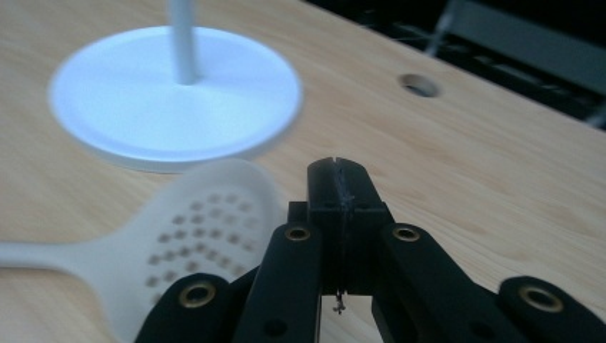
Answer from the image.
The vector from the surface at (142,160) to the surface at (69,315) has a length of 10 cm.
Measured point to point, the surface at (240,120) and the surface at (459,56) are 181 cm apart.
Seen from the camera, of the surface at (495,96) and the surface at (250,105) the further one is the surface at (495,96).
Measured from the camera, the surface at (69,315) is 16 cm away.
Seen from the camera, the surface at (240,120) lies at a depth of 26 cm.
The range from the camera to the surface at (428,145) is 29 cm.
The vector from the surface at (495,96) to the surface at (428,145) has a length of 16 cm.
